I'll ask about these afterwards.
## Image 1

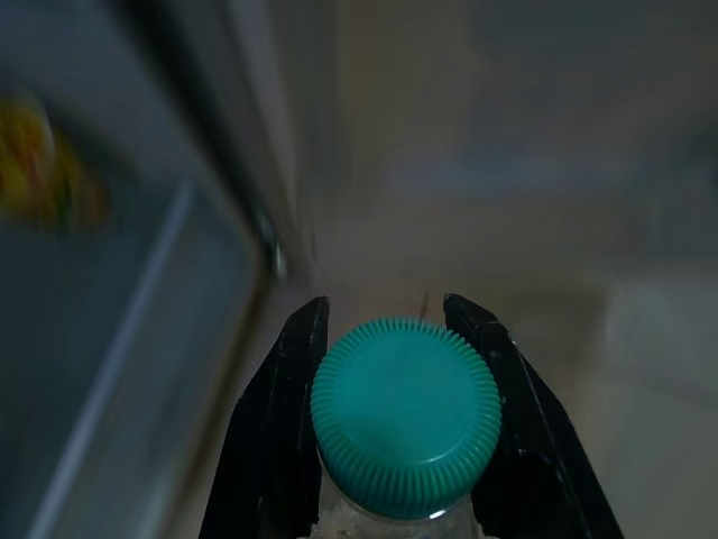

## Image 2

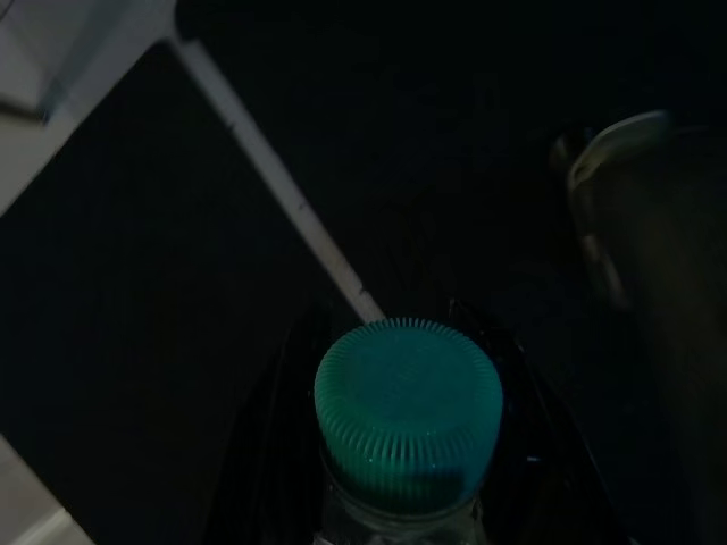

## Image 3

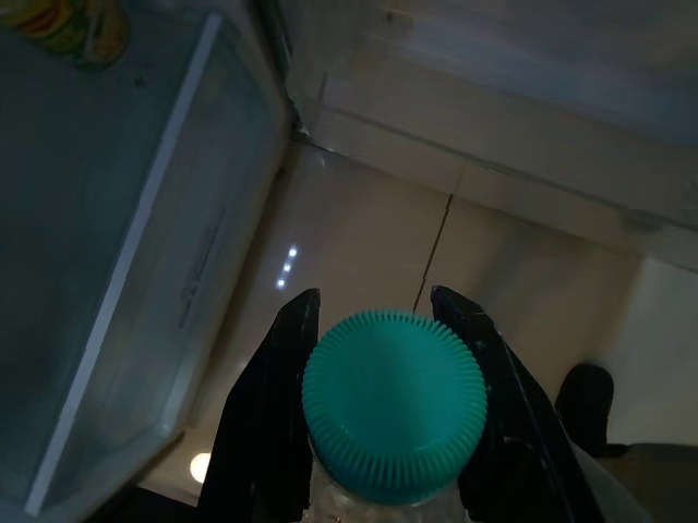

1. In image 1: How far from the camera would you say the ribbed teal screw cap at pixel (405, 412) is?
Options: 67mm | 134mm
67mm
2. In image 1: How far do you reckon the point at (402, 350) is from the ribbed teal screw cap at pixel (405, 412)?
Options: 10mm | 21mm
10mm
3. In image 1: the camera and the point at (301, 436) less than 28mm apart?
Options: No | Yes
No
